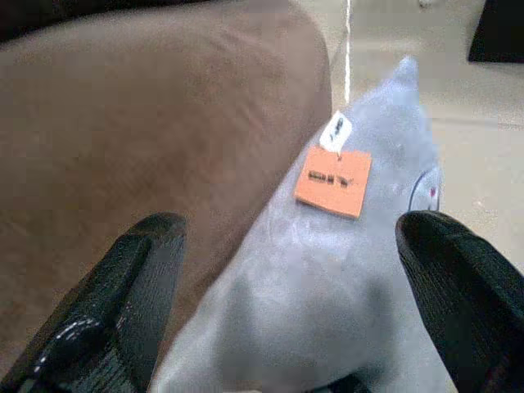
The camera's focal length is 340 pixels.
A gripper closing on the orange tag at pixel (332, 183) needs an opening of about 40 mm.
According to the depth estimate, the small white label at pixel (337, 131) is 225 mm from the camera.
